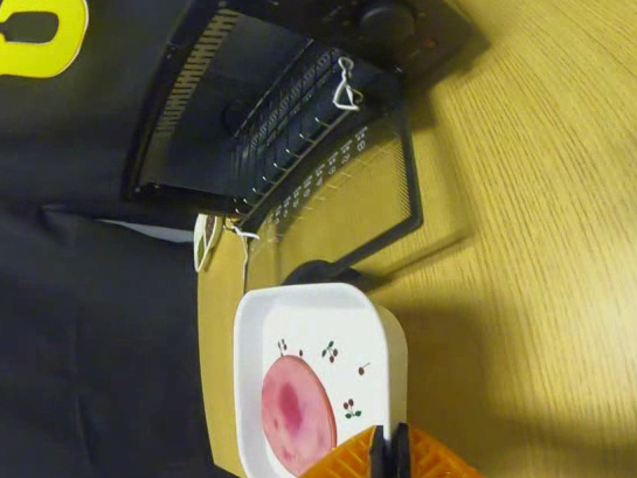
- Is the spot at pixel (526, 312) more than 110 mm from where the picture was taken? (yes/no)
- Yes.
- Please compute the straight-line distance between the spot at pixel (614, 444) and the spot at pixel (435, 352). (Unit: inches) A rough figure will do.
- It comes to 5 in.
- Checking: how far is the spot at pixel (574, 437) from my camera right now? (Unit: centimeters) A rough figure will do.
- Close to 13 cm.
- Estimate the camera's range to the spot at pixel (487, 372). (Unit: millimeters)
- Approximately 178 mm.
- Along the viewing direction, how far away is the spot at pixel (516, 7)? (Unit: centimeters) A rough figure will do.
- Looks like 19 cm.
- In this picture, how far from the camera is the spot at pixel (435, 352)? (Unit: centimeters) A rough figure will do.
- That's 21 cm.
